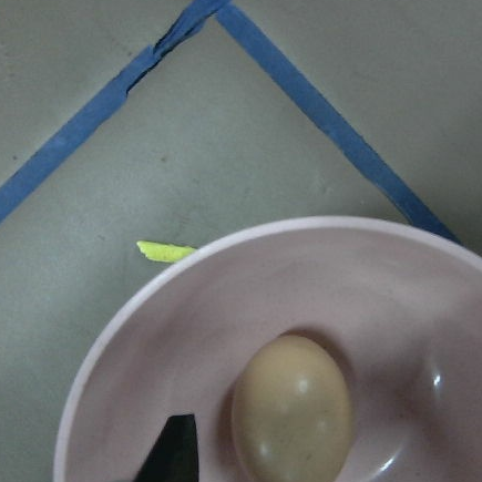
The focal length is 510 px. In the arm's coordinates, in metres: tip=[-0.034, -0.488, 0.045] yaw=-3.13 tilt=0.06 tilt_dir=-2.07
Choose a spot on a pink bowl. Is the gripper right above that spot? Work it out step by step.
Pink bowl: pixel (438, 340)
Where the gripper would land: (344, 404)
Offset right in the image: about 0.035 m
Offset up in the image: about 0.020 m
Image right, in the arm's axes = (cos(yaw), sin(yaw)) = (cos(-3.13), sin(-3.13)) = (-1.000, -0.012)
Image up, in the arm's axes = (-sin(yaw), cos(yaw)) = (0.012, -1.000)
Move = offset right * image right + offset up * image up = 0.035 * (-1.000, -0.012) + 0.020 * (0.012, -1.000) = (-0.035, -0.020) m
New position = tip + move = (-0.034, -0.488) + (-0.035, -0.020) = (-0.069, -0.508) m
Length of the move = sqrt((-0.035)^2 + (-0.020)^2) = 0.040 m
Lined up (within 0.02 m)? 0.040 >= 0.02, so no
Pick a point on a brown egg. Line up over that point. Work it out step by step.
Brown egg: pixel (293, 428)
Where the gripper would land: (344, 404)
Offset right in the image: about -0.018 m
Offset up in the image: about -0.006 m
Image right, in the arm's axes = (cos(yaw), sin(yaw)) = (cos(-3.13), sin(-3.13)) = (-1.000, -0.012)
Image up, in the arm's axes = (-sin(yaw), cos(yaw)) = (0.012, -1.000)
Move = offset right * image right + offset up * image up = -0.018 * (-1.000, -0.012) + (-0.006) * (0.012, -1.000) = (0.018, 0.006) m
New position = tip + move = (-0.034, -0.488) + (0.018, 0.006) = (-0.016, -0.482) m
Length of the move = sqrt(0.018^2 + 0.006^2) = 0.019 m
Lined up before the move (within 0.02 m)? 0.019 < 0.02, so yes
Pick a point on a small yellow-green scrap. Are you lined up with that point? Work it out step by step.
Small yellow-green scrap: pixel (157, 252)
Where the gripper would land: (344, 404)
Offset right in the image: about -0.071 m
Offset up in the image: about 0.052 m
Image right, in the arm's axes = (cos(yaw), sin(yaw)) = (cos(-3.13), sin(-3.13)) = (-1.000, -0.012)
Image up, in the arm's axes = (-sin(yaw), cos(yaw)) = (0.012, -1.000)
Move = offset right * image right + offset up * image up = -0.071 * (-1.000, -0.012) + 0.052 * (0.012, -1.000) = (0.072, -0.051) m
New position = tip + move = (-0.034, -0.488) + (0.072, -0.051) = (0.038, -0.539) m
Length of the move = sqrt(0.072^2 + (-0.051)^2) = 0.088 m
Lined up (within 0.02 m)? 0.088 >= 0.02, so no
